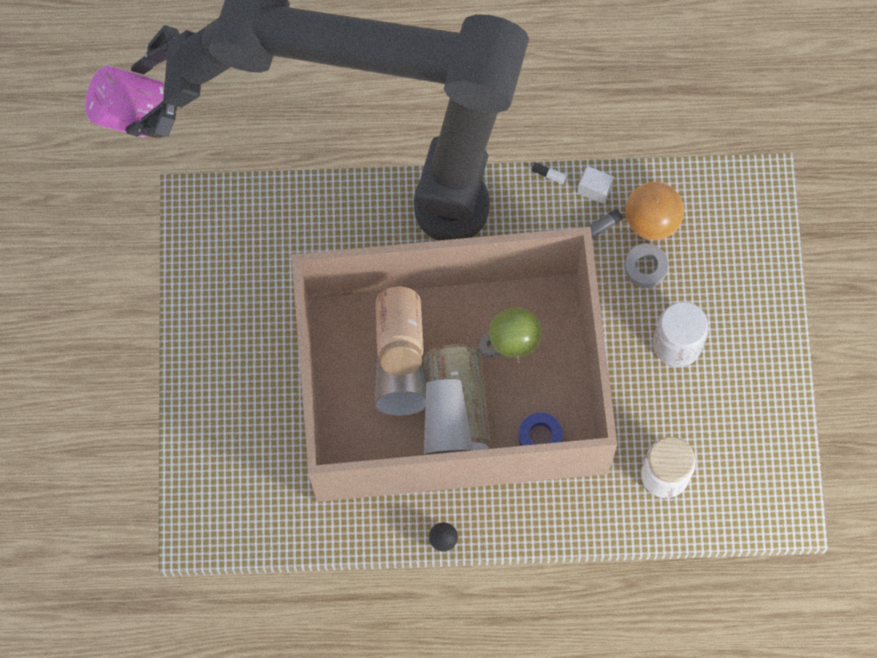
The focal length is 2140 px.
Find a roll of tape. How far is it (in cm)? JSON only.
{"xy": [539, 421], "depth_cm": 293.2}
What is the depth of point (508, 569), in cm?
377.9
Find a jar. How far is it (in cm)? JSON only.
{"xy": [668, 467], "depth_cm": 283.4}
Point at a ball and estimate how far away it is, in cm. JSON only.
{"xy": [443, 537], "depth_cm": 286.8}
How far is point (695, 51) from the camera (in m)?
4.063
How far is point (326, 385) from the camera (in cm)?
296.8
